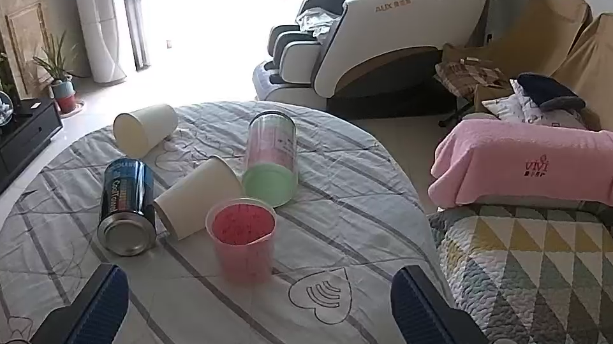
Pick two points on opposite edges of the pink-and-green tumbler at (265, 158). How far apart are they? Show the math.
Physical span ~ 6.0 cm
Endpoints: (245, 156), (296, 163)
Span in the image = sqrt((296 - 245)**2 + (163 - 156)**2) = 51 px
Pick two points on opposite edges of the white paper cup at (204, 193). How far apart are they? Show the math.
Physical span ~ 9.8 cm
Endpoints: (163, 226), (235, 170)
Span in the image = sqrt((235 - 163)**2 + (226 - 170)**2) = 91 px
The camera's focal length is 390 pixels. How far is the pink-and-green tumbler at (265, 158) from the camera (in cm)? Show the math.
Depth = focal length * physical span / span in the image = 390 * 6.0 / 51 = 45.9 cm
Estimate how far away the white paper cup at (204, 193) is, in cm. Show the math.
Depth = focal length * physical span / span in the image = 390 * 9.8 / 91 = 42.0 cm
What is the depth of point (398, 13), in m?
1.705
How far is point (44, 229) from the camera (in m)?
0.450
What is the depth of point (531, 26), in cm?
156.0
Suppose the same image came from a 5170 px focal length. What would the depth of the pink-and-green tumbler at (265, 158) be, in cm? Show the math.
Depth = focal length * physical span / span in the image = 5170 * 6.0 / 51 = 608.2 cm
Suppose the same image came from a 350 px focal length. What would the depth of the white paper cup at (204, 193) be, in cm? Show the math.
Depth = focal length * physical span / span in the image = 350 * 9.8 / 91 = 37.7 cm
